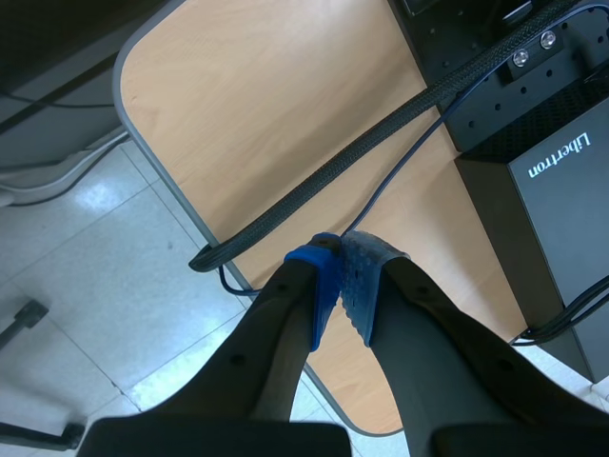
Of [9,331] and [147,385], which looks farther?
[147,385]

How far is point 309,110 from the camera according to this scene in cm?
32.7

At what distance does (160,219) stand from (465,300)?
0.89 m

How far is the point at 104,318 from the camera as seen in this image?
110.2 centimetres

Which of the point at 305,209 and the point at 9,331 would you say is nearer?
the point at 305,209

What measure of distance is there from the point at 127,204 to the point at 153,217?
79mm

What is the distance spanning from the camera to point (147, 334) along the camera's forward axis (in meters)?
1.14

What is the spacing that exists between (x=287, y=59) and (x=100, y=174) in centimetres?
88.4

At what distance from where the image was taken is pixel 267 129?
12.74 inches

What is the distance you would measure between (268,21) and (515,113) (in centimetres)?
24.4

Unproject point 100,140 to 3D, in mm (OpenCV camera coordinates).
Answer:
(-549, -253, 983)

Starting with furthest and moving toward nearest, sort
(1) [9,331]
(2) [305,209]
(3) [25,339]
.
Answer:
1. (3) [25,339]
2. (1) [9,331]
3. (2) [305,209]

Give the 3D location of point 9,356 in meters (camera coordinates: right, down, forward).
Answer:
(-0.872, 0.354, 1.085)

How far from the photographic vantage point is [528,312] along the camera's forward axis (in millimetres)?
402

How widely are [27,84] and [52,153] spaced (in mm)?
450

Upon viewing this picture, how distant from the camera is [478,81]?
1.100ft

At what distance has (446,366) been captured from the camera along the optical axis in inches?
2.88

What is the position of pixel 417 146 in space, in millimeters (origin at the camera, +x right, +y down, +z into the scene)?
(101, -83, 346)

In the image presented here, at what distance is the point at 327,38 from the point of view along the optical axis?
1.037 ft

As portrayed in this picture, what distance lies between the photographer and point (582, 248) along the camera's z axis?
32.0 cm

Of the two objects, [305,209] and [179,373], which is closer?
[305,209]

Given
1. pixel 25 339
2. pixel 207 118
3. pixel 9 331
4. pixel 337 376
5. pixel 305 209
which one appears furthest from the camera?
pixel 25 339

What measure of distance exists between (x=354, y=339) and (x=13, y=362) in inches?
46.59
